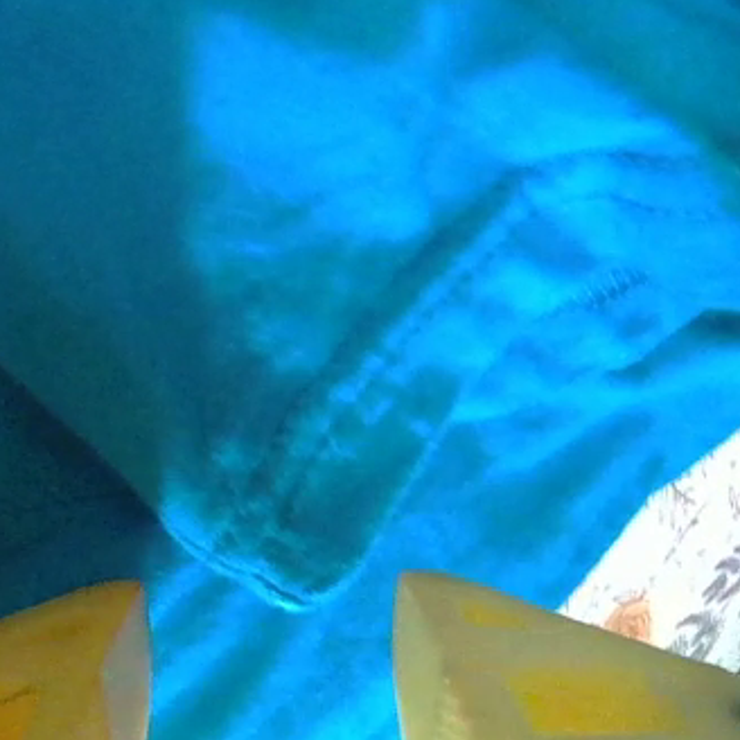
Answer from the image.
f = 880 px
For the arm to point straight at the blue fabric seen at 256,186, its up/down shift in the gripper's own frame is 4 centimetres up.
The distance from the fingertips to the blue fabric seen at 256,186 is 5 centimetres.
